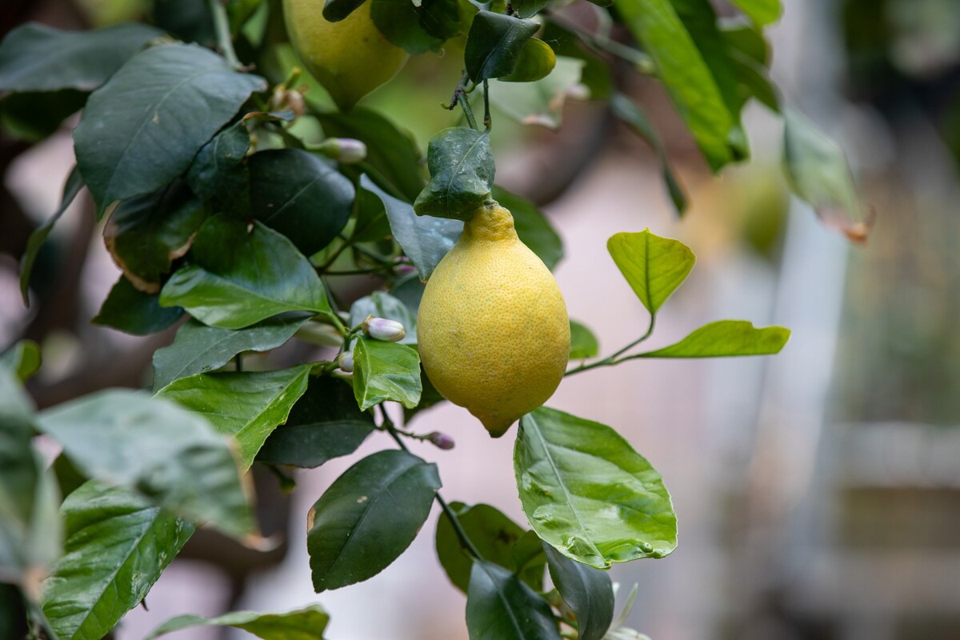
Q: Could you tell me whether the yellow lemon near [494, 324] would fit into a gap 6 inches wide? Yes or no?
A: yes
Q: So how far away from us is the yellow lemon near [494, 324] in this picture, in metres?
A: About 0.600 metres.
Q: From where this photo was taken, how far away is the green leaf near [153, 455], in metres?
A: 0.462 metres, roughly.
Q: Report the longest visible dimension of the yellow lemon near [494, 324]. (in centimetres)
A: I'd say 9.3 centimetres.
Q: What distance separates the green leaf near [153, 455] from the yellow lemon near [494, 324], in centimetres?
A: Best guess: 17.8 centimetres.
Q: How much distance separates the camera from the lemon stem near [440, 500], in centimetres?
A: Maybe 68.6 centimetres.
